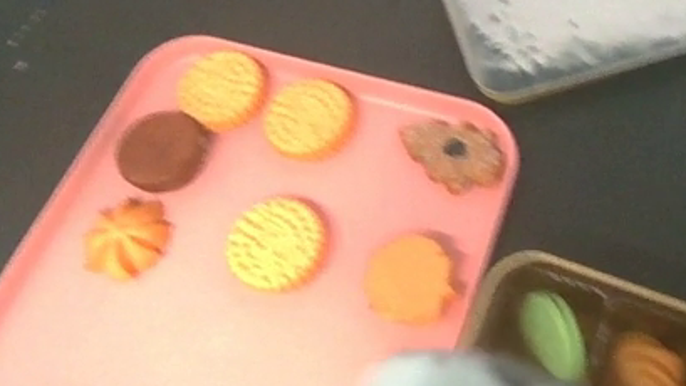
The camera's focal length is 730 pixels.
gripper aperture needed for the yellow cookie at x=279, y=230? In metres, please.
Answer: 0.048m
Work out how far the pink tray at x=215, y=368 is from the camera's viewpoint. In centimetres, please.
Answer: 32.9cm
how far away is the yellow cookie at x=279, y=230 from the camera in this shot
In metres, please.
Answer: 0.352m
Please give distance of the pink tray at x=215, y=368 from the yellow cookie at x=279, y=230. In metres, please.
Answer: 0.068m
